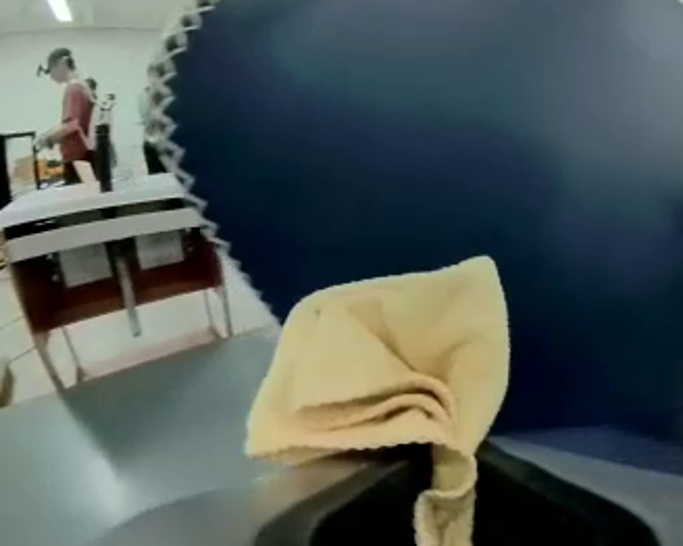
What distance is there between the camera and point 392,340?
10.2cm

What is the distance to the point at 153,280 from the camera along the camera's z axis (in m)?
1.12

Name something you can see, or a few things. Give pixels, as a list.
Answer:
- cloth (386, 363)
- navy shell (492, 157)

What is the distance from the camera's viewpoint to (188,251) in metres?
1.22

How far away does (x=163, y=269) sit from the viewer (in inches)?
46.54

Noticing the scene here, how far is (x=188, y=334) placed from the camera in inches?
56.06
